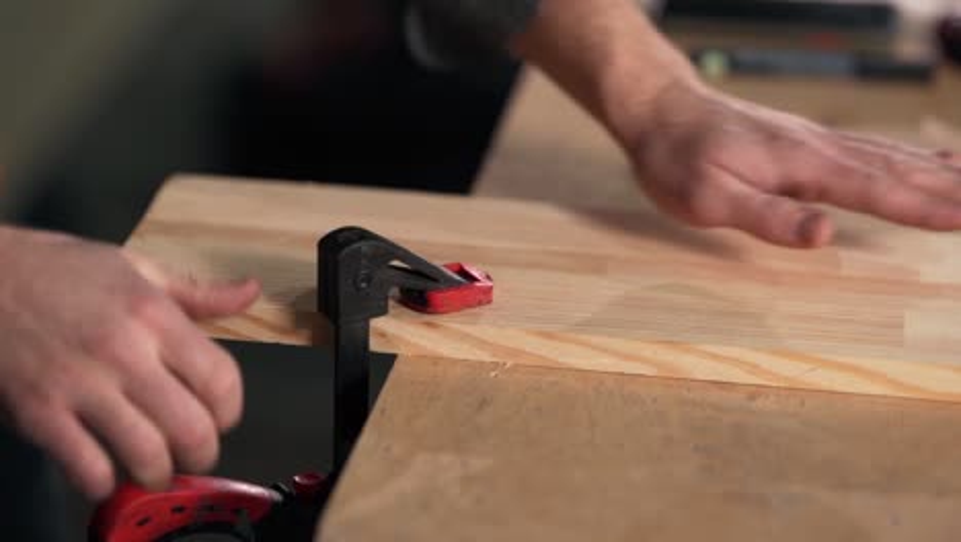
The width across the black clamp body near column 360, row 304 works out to 66 mm.
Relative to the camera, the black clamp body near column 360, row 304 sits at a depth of 991 mm.
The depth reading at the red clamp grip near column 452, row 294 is 1014 mm.
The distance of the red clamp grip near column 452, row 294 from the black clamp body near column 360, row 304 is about 47 mm.
